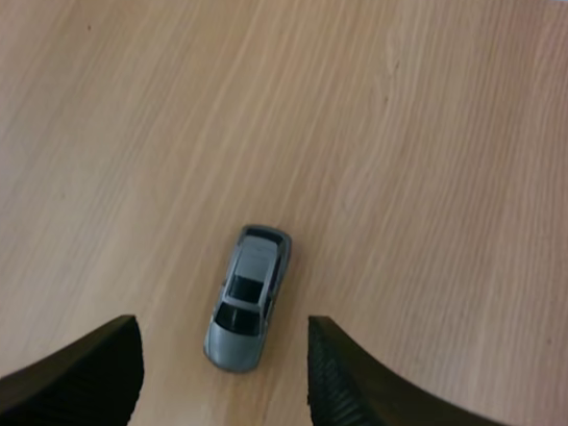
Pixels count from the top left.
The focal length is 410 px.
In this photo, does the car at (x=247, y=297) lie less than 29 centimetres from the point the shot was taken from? yes
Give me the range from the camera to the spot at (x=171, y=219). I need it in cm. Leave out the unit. 20.6
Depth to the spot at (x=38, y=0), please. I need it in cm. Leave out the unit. 23.9
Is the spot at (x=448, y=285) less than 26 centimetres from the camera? yes
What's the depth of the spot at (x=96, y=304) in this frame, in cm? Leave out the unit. 19.4
